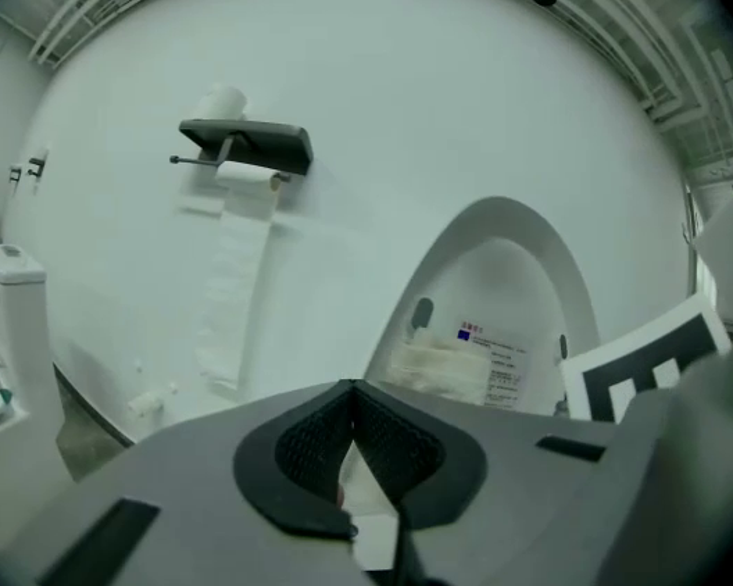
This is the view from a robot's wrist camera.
Out of point column 178, row 277 and the paper holder located at column 250, row 142, which one is the farther away?
Point column 178, row 277.
In this image, is point column 450, row 192 over 20 centimetres away from the camera?
Yep.
Depth check: which is nearer the camera, point column 297, row 143 or point column 350, row 88?
Point column 297, row 143.
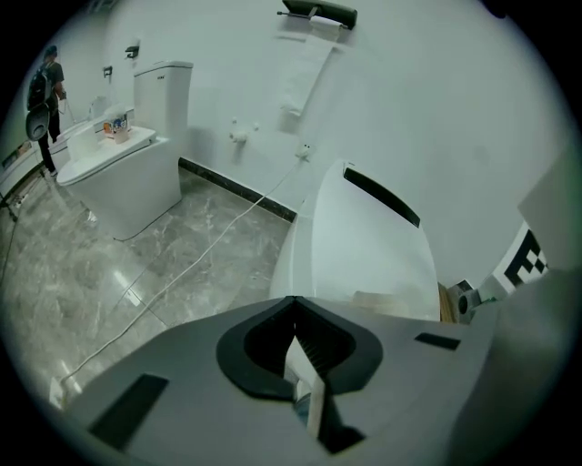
Out of point column 180, row 291 and point column 200, row 150, which one is the farther away?
Point column 200, row 150.
In this image, is point column 315, row 302 over 14 centimetres away from the camera?
Nope.
Depth check: which is nearer the camera, point column 248, row 117 or point column 182, row 279?
Point column 182, row 279.
